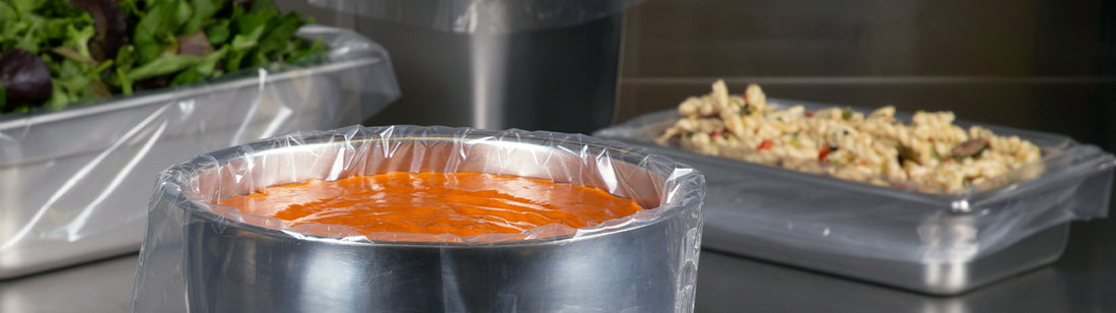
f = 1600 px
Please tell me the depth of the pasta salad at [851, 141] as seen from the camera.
1.084 meters.

